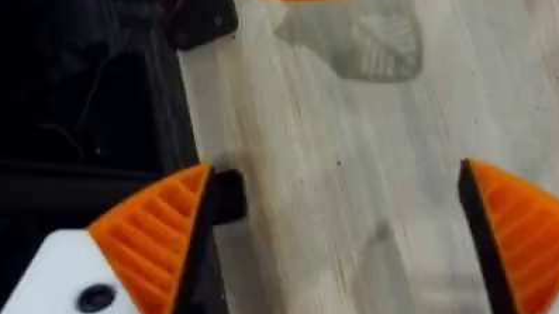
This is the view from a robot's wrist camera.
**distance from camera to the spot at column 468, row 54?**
Depth: 0.409 m.

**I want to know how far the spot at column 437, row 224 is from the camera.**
0.400 m.

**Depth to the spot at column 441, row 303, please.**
0.390 m from the camera.

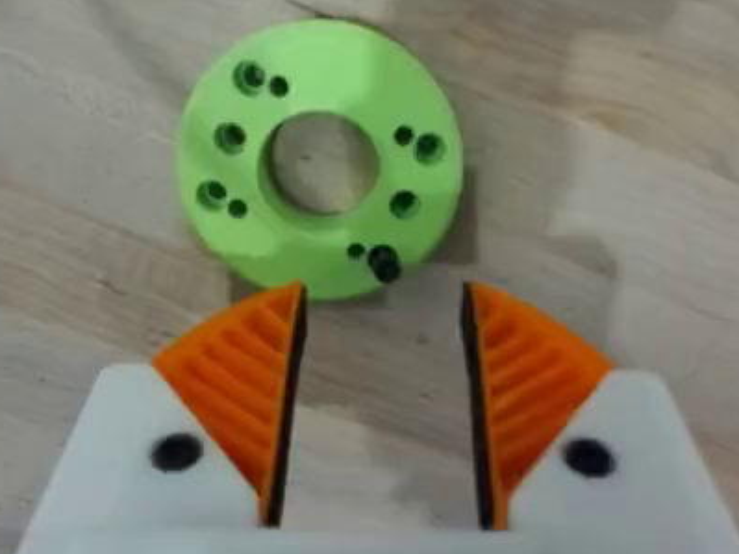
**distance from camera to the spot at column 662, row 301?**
Depth: 0.248 m.

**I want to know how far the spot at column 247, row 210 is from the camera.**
0.219 m.

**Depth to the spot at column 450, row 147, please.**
0.206 m from the camera.

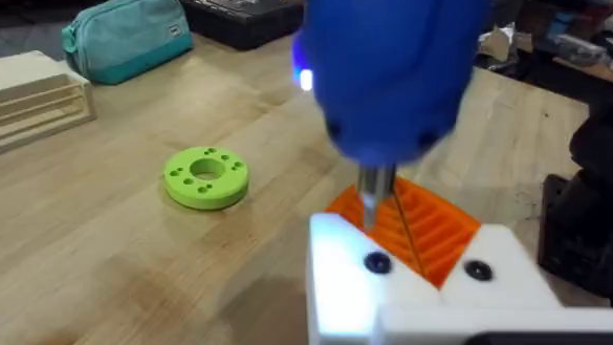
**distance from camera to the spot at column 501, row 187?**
Depth: 0.517 m.

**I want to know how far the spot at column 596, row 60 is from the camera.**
1.511 m.

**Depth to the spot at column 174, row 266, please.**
0.325 m from the camera.

